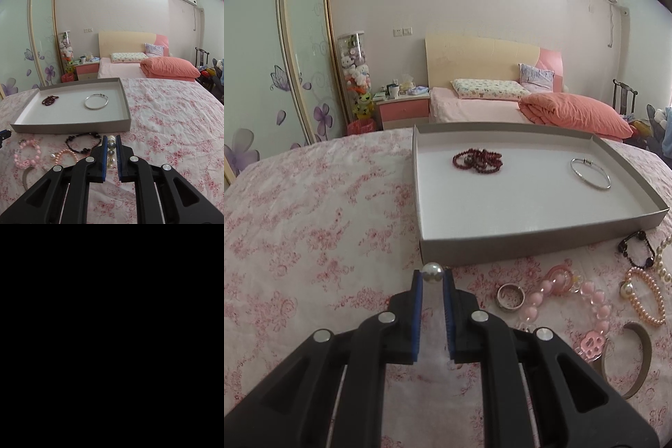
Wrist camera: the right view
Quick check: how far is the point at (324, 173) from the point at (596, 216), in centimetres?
35.5 centimetres

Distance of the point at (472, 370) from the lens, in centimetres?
10.8 centimetres

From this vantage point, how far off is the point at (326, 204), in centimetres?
21.1 centimetres

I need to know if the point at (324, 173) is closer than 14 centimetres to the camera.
Nope

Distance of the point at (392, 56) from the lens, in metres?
1.513 metres

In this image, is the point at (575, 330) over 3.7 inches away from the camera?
Yep

